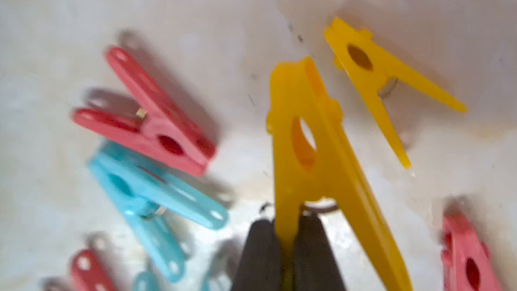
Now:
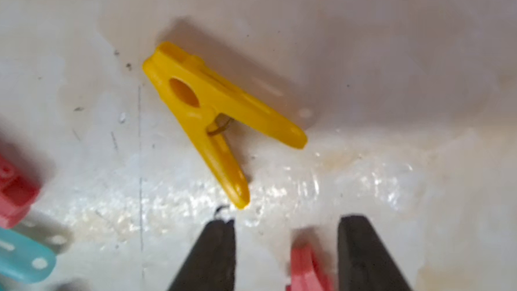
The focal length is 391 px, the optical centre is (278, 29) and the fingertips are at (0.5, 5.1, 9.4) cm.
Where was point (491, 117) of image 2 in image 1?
out of view
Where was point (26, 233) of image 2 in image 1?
[200, 189]
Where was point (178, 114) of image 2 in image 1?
[353, 76]
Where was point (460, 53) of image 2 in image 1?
out of view
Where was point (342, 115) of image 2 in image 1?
[495, 88]
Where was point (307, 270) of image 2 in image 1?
[468, 232]
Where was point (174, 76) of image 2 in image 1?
[351, 41]
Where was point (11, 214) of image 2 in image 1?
[201, 164]
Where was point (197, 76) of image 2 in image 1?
[371, 43]
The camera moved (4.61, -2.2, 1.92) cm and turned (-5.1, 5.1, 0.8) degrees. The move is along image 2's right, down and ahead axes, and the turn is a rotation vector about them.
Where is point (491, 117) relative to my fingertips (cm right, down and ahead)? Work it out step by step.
In image 1: out of view, so can't triangulate
Depth by eye: about 13.7 cm
Right of the camera: about 7.5 cm
Down from the camera: about 2.8 cm
From the fingertips = (right, down, depth) - fingertips = (7.5, 2.8, 13.7) - (0.5, 5.1, 9.4) = (7.0, -2.3, 4.3) cm
Between the fingers? no
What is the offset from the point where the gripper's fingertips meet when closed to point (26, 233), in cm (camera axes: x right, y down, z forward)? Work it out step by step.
In image 1: (200, 189)
Lens distortion: small
Without the rotation = (200, 189) rotated by (5.1, -5.1, -0.8) degrees = (168, 154)
Parallax in x = 168 - 26 = 142 px
Pixels from centre = 168 - 278 = -110 px
Depth = (focal length * move right - pixels from centre * move ahead) / parallax = (391 * 4.61 - (-110) * 1.92) / 142 = (1802.51 - (-211.2)) / 142 = 2013.71 / 142 = 14.2 cm
Right of the camera: about -9.2 cm
Down from the camera: about 6.9 cm
From the fingertips = (right, down, depth) - fingertips = (-9.2, 6.9, 14.2) - (0.5, 5.1, 9.4) = (-9.7, 1.8, 4.8) cm
Between the fingers? no
